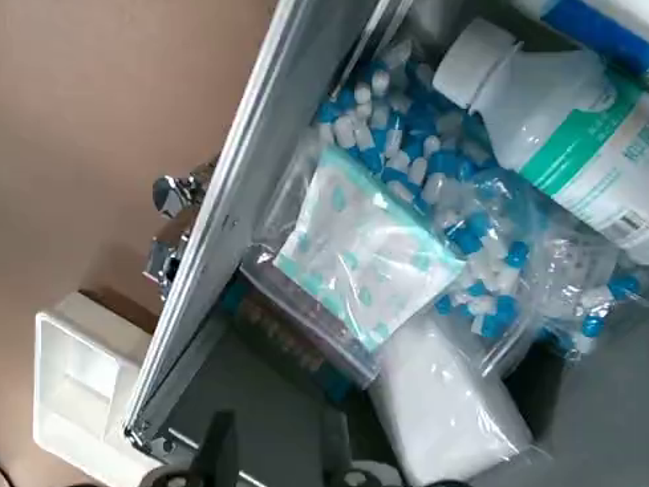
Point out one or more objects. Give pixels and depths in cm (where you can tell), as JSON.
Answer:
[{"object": "white disinfectant bottle", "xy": [572, 133], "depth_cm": 16.3}, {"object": "open case", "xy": [279, 159]}, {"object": "small teal packet", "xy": [365, 246], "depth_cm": 20.2}]

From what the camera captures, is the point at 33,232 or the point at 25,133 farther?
the point at 33,232

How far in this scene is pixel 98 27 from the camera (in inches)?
10.05

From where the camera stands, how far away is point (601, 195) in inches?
6.55

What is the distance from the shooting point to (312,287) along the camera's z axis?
224mm

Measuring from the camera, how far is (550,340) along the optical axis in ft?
0.73

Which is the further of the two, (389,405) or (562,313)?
(389,405)

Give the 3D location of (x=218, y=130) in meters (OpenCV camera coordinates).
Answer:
(-0.055, -0.059, 0.267)

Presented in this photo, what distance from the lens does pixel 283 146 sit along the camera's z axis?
0.576 feet

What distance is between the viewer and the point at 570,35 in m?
0.17

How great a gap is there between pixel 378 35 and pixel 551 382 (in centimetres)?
16.4

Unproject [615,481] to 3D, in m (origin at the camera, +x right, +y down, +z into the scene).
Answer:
(0.095, 0.078, 0.168)

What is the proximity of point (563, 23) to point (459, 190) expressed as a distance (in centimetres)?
6.4

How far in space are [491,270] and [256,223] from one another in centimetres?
10.4

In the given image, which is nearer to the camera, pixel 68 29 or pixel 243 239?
pixel 243 239

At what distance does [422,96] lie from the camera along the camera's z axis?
19.9cm

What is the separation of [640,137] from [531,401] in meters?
0.12

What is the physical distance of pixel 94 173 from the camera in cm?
31.3
